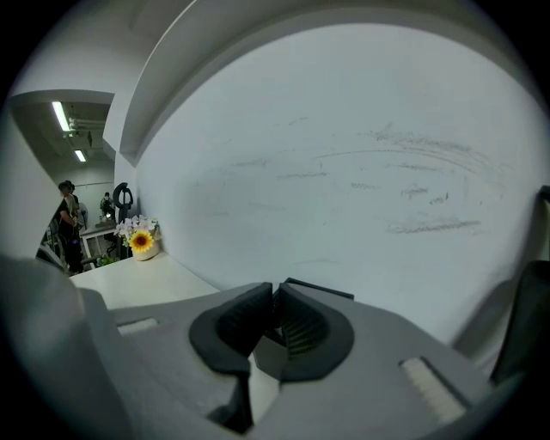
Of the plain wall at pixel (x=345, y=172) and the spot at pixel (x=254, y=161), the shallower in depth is the plain wall at pixel (x=345, y=172).
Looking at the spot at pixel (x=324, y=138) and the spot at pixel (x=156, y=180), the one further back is the spot at pixel (x=156, y=180).
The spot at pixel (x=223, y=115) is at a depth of 8.3 inches.
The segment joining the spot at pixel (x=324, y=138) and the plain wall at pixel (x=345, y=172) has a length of 2.0 inches.
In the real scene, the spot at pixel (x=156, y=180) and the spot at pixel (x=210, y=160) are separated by 16.7 inches, point to point.
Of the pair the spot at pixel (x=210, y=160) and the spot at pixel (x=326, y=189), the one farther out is the spot at pixel (x=210, y=160).
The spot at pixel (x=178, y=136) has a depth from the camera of 12.0 inches.
